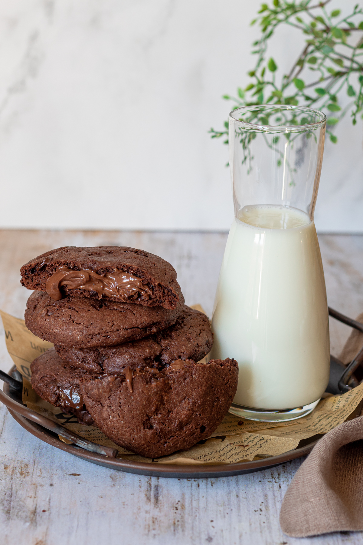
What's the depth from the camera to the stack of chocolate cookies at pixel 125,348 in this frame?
The stack of chocolate cookies at pixel 125,348 sits about 41.2 cm away.
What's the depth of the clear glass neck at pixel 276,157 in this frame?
The clear glass neck at pixel 276,157 sits about 42.9 cm away.
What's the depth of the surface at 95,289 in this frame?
The surface at 95,289 sits about 40.7 cm away.
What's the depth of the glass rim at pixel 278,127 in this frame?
The glass rim at pixel 278,127 sits about 40.8 cm away.
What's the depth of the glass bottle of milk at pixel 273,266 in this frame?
The glass bottle of milk at pixel 273,266 sits about 42.8 cm away.
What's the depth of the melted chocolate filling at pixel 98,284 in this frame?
The melted chocolate filling at pixel 98,284 sits about 40.7 cm away.
